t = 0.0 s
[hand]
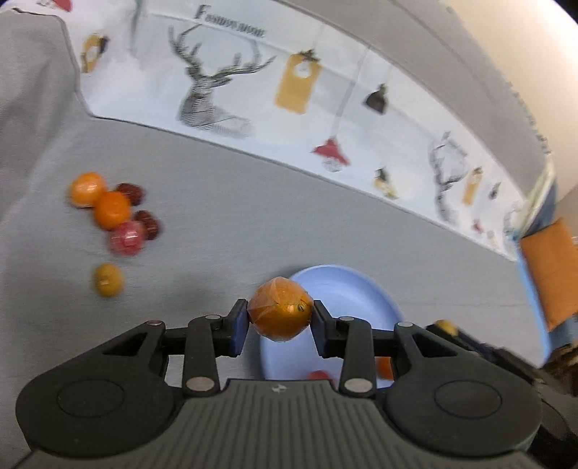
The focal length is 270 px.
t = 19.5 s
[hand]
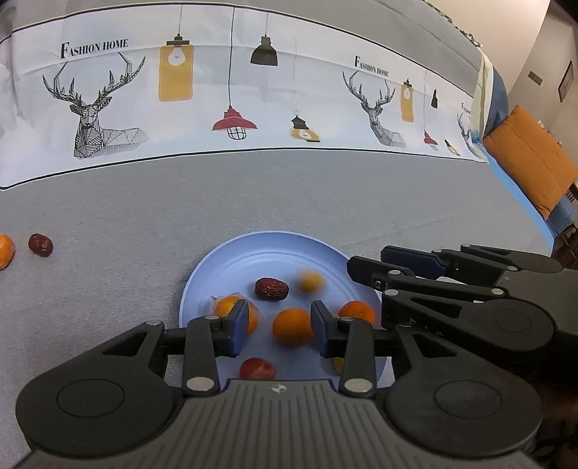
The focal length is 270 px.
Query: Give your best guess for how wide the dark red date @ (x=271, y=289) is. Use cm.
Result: 2
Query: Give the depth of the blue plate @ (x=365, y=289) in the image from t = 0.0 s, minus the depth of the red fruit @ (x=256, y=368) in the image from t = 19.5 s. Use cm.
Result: 13
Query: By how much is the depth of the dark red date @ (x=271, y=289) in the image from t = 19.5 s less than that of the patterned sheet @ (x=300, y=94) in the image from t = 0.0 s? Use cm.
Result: 19
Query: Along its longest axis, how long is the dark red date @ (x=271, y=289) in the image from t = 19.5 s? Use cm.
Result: 3
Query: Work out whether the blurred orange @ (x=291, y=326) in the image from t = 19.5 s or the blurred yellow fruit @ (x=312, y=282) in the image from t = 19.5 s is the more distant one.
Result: blurred yellow fruit
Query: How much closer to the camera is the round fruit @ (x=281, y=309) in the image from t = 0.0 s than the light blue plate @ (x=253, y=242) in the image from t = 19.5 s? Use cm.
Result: 15
